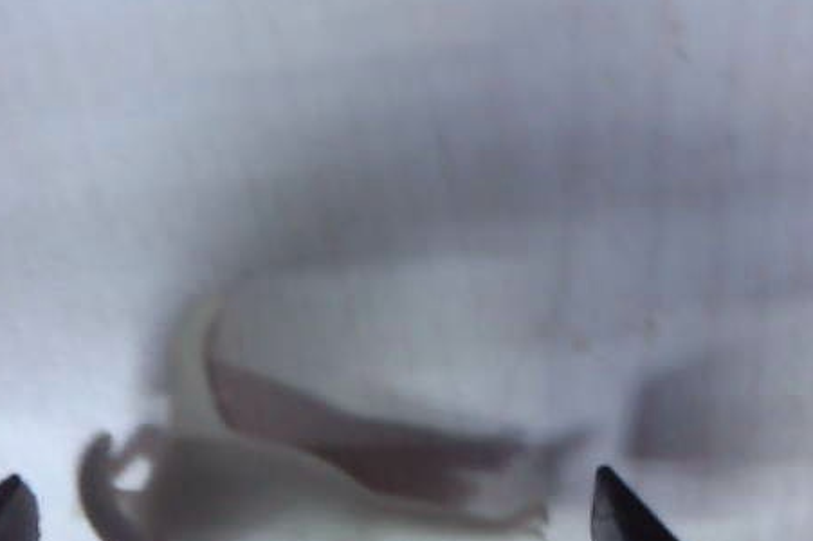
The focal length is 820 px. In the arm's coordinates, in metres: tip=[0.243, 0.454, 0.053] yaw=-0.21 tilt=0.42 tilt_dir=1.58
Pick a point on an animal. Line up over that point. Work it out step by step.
Animal: pixel (278, 498)
Going straight down, the gripper lands at: (342, 416)
Offset right in the picture ≈ -0.007 m
Offset up in the picture ≈ -0.008 m
Picture right, in the arm's axes = (cos(yaw), sin(yaw)) = (cos(-0.21), sin(-0.21)) = (0.978, -0.208)
Picture up, in the arm's axes = (-sin(yaw), cos(yaw)) = (0.208, 0.978)
Move = offset right × picture right + offset up × picture up = -0.007 × (0.978, -0.208) + (-0.008) × (0.208, 0.978) = (-0.009, -0.006) m
Target = tip + move = (0.243, 0.454) + (-0.009, -0.006) = (0.234, 0.448) m
Length of the move = √((-0.009)² + (-0.006)²) = 0.011 m
Lined up to begin with (within 0.02 m)? 0.011 < 0.02, so yes
